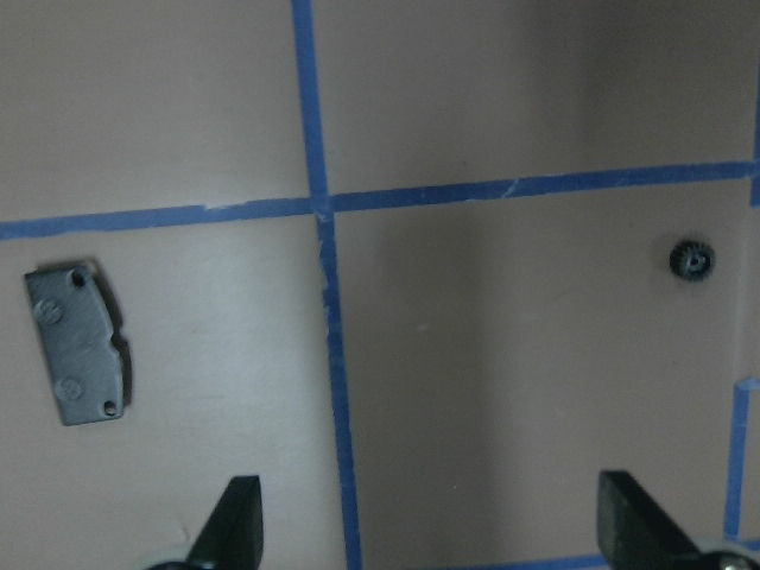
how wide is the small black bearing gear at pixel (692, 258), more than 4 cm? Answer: No
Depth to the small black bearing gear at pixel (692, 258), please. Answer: 30.6 cm
